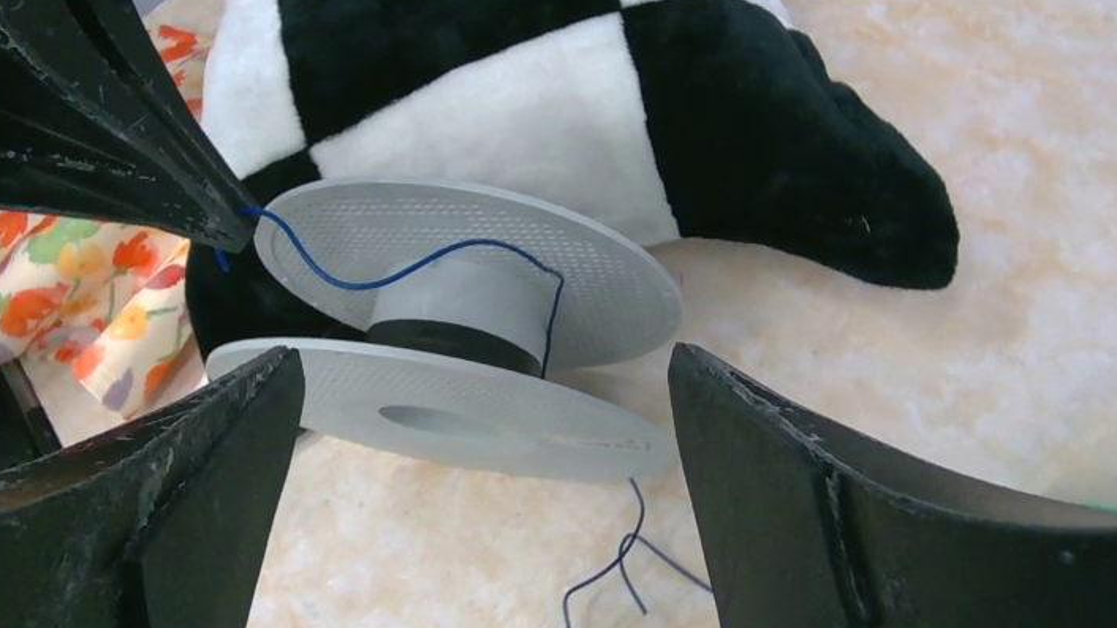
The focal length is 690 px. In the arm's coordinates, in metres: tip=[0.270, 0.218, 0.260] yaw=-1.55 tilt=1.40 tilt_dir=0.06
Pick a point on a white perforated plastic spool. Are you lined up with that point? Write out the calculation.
White perforated plastic spool: at (538, 423)
Spot straight below the gripper: (599, 540)
Offset right in the picture ≈ -0.007 m
Offset up in the picture ≈ 0.019 m
Picture right, in the arm's axes = (cos(yaw), sin(yaw)) = (cos(-1.55), sin(-1.55)) = (0.021, -1.000)
Picture up, in the arm's axes = (-sin(yaw), cos(yaw)) = (1.000, 0.021)
Move = offset right * picture right + offset up * picture up = -0.007 * (0.021, -1.000) + 0.019 * (1.000, 0.021) = (0.019, 0.007) m
Goal = tip + move = (0.270, 0.218) + (0.019, 0.007) = (0.289, 0.225) m
Length of the move = sqrt(0.019^2 + 0.007^2) = 0.02025 m
Lined up (within 0.02 m)? 0.02025 >= 0.02, so no
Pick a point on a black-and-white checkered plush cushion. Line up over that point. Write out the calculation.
Black-and-white checkered plush cushion: at (529, 38)
Spot straight below the gripper: (599, 540)
Offset right in the picture ≈ 0.001 m
Offset up in the picture ≈ 0.178 m
Picture right, in the arm's axes = (cos(yaw), sin(yaw)) = (cos(-1.55), sin(-1.55)) = (0.021, -1.000)
Picture up, in the arm's axes = (-sin(yaw), cos(yaw)) = (1.000, 0.021)
Move = offset right * picture right + offset up * picture up = 0.001 * (0.021, -1.000) + 0.178 * (1.000, 0.021) = (0.178, 0.003) m
Goal = tip + move = (0.270, 0.218) + (0.178, 0.003) = (0.448, 0.221) m
Length of the move = sqrt(0.178^2 + 0.003^2) = 0.178 m
Lined up before the move (within 0.02 m)? 0.178 >= 0.02, so no
